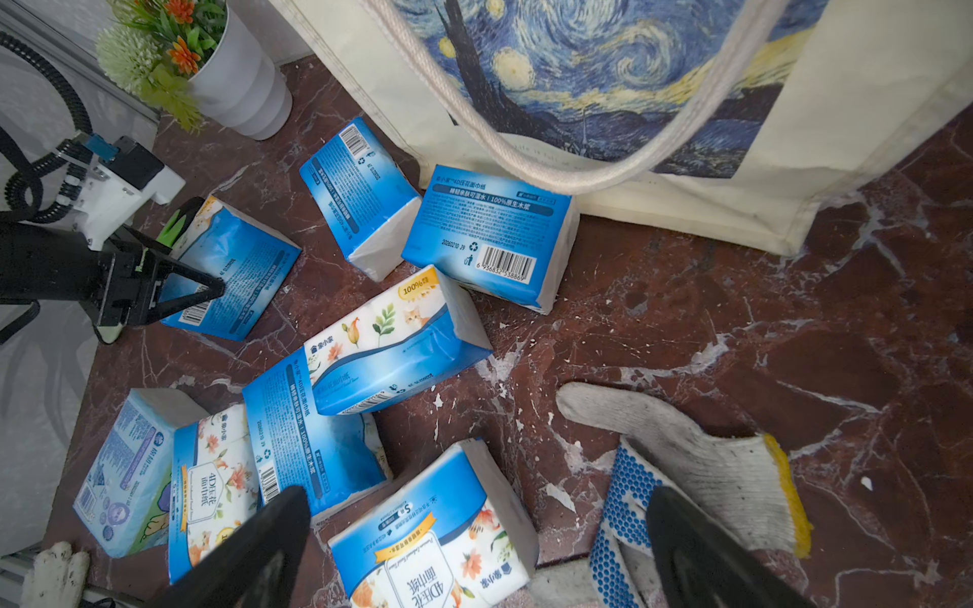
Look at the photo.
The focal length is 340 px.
(1) How big is the sideways gap from the hand to the cream canvas bag at 868,105, and which way (centimeters)? Round it.
Solution: Right: 19 cm
(2) camera image wise should i go up or down to be aiming at the floral pack at 437,537
Solution: Down
(3) Please report the left/right offset of the floral pack at 437,537 from the gripper. (Unit: centimeters) Round it.
Solution: Left: 3 cm
(4) vertical distance from gripper axis to the cream canvas bag at 868,105 (end-effector frame) (centimeters)? Round it.
Solution: Up: 9 cm
(5) Figure out the distance from the fingertips to the dotted glove at 684,474. (Unit: centimeters) Round it.
Solution: About 23 cm
